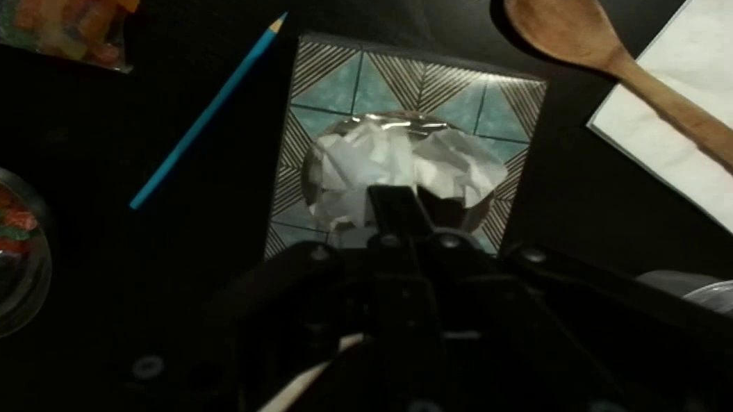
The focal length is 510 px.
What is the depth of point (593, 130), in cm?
35.3
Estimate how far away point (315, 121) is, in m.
0.226
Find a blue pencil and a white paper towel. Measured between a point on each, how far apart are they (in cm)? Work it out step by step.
Blue pencil: pixel (270, 34), depth ~ 33.6 cm
White paper towel: pixel (690, 55), depth ~ 34.0 cm
Difference across the image ~ 27.9 cm
Depth difference = 34.0 - 33.6 = 0.4 cm
Straight-line distance = sqrt(difference across the image**2 + depth difference**2) = sqrt(27.9**2 + 0.4**2) = 27.9 cm
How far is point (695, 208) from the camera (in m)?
0.370
